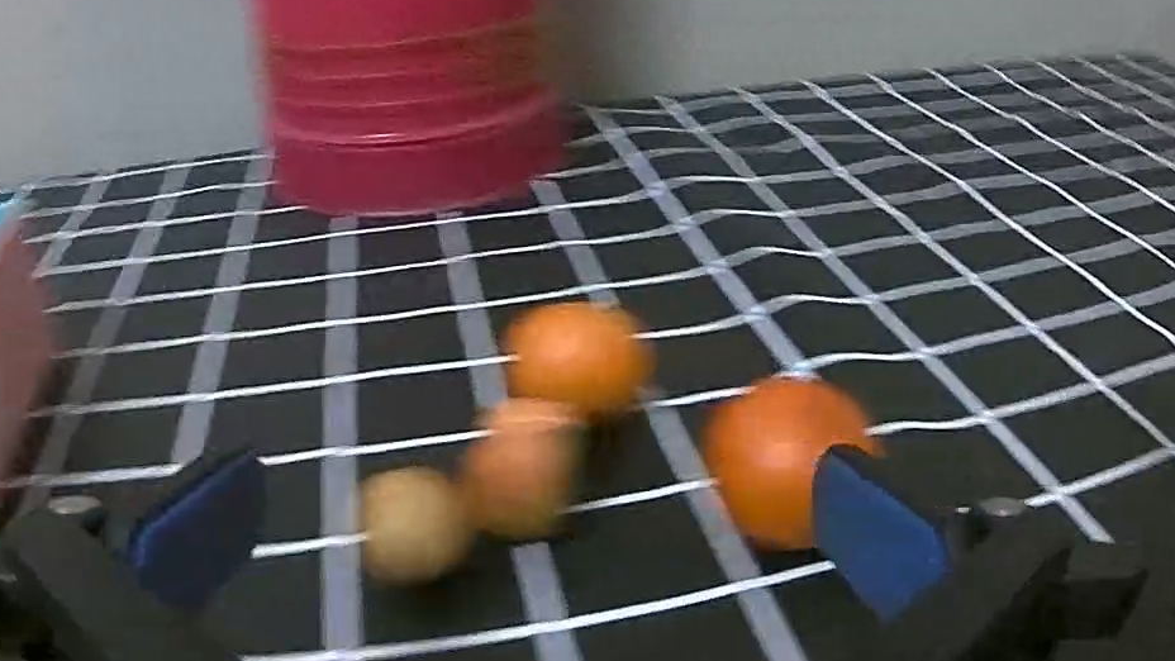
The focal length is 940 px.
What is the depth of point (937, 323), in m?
0.306
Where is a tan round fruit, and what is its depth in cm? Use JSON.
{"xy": [417, 524], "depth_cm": 20.3}
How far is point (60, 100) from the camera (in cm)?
51.1
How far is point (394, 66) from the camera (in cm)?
39.6
